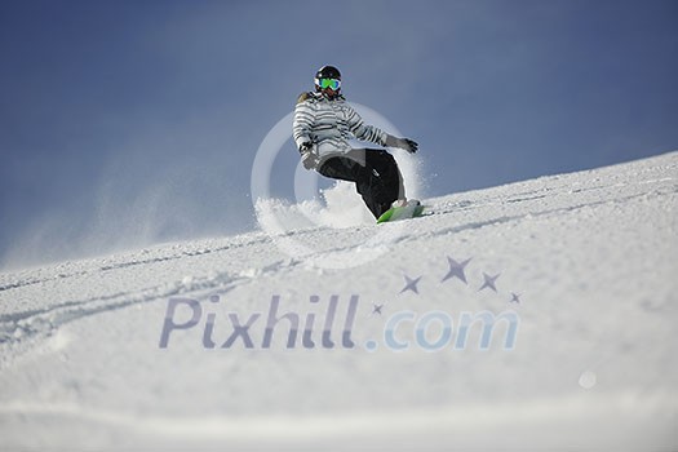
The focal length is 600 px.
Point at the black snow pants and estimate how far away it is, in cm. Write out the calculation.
Pixel: (368, 176)
Edge pixels: (332, 156), (404, 195)
Size in pixels = sqrt((404 - 332)^2 + (195 - 156)^2) = 82 px
Real size: about 68.4 cm
Distance = focal length * real size / size in pixels = 600 * 68.4 / 82 = 500.5 cm
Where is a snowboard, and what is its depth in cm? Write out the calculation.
Pixel: (402, 213)
Edge pixels: (377, 220), (424, 208)
Size in pixels = sqrt((424 - 377)^2 + (220 - 208)^2) = 49 px
Real size: about 37.1 cm
Distance = focal length * real size / size in pixels = 600 * 37.1 / 49 = 454.3 cm
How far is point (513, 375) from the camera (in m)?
2.101
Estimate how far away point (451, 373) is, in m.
2.130
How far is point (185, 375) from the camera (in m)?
2.246
